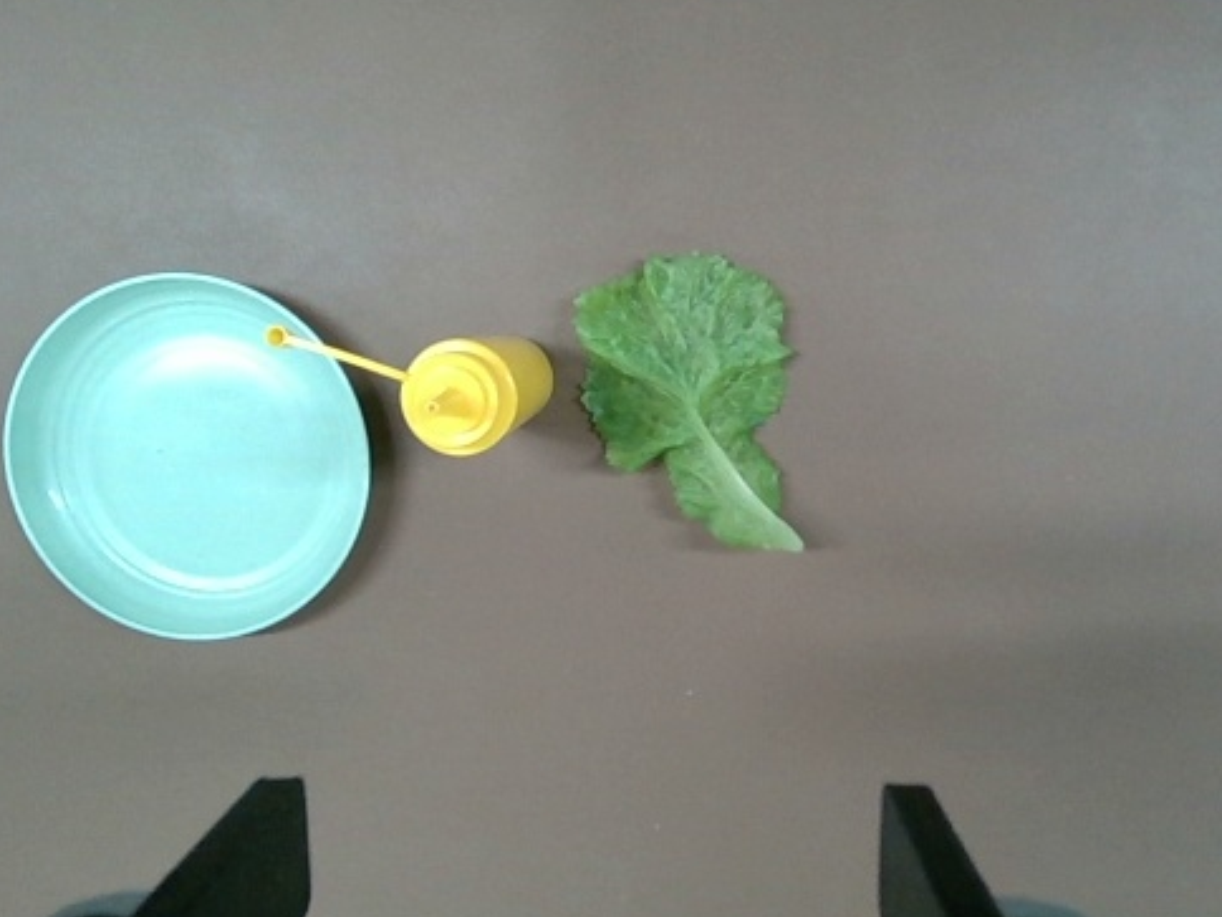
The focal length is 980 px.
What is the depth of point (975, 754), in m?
0.560
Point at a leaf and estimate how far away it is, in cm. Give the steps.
Location: (680, 339)
Edge pixels: (677, 257), (694, 519)
Apparent span = sqrt((694 - 677)^2 + (519 - 257)^2) = 263 px
Real span: about 14.1 cm
Distance from the camera = focal length * real span / apparent span = 980 * 14.1 / 263 = 52.5 cm
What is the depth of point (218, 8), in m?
0.519
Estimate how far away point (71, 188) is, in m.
0.531
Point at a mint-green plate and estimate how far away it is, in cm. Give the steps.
Location: (188, 458)
Edge pixels: (54, 323), (320, 590)
Apparent span = sqrt((320 - 54)^2 + (590 - 323)^2) = 377 px
Real span: about 19.8 cm
Distance from the camera = focal length * real span / apparent span = 980 * 19.8 / 377 = 51.5 cm
